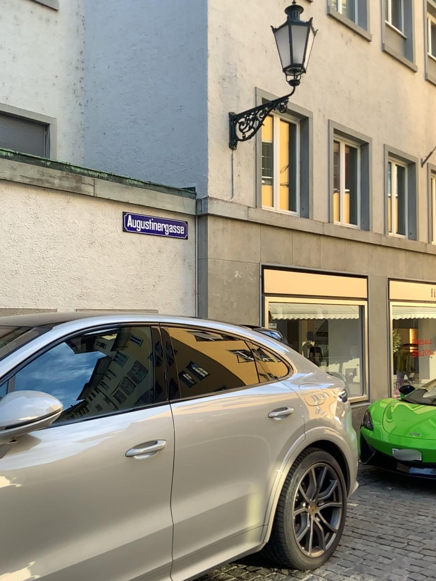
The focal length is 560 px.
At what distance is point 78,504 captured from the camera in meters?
2.33

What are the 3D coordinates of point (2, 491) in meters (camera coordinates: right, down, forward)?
(-0.81, 0.75, 2.09)

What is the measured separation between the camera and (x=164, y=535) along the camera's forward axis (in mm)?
2663

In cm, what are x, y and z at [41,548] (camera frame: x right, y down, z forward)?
(-70, 102, 220)

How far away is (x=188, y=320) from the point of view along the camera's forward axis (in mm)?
3192

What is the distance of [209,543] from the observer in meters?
2.93

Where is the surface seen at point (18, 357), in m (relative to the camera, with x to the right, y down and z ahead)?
(-0.86, 0.29, 2.39)

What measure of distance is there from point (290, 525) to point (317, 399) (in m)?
0.79

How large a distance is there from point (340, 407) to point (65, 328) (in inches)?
84.8

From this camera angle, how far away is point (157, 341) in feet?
9.84

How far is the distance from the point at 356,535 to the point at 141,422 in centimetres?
222

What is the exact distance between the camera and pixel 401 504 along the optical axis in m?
4.72

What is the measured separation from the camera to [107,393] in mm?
3050

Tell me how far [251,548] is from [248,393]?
0.89 m

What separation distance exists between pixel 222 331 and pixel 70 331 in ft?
3.41

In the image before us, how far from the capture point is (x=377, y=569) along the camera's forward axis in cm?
341

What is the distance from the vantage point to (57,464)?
89.2 inches

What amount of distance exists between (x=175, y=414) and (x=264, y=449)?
728 millimetres
